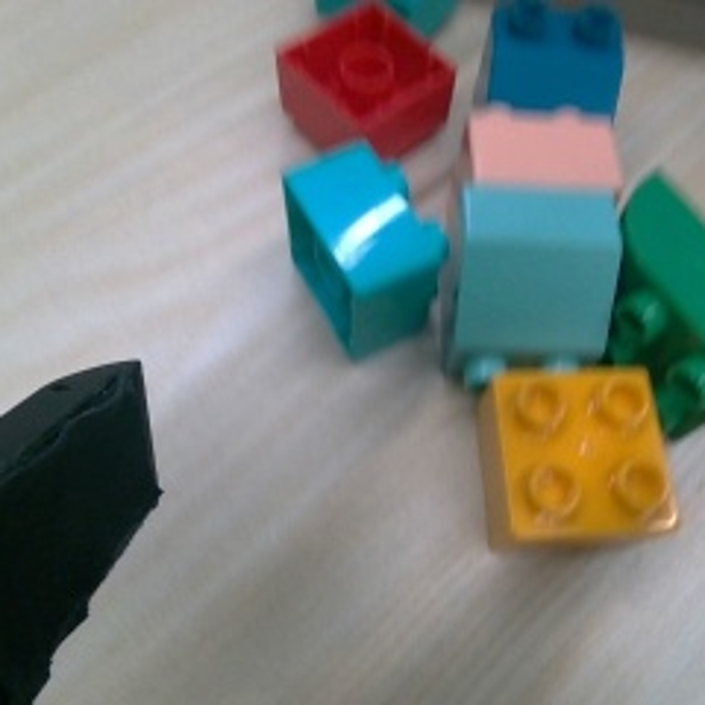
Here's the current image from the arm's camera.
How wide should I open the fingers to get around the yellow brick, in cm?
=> about 3.4 cm
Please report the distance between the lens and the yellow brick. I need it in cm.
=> about 12.0 cm
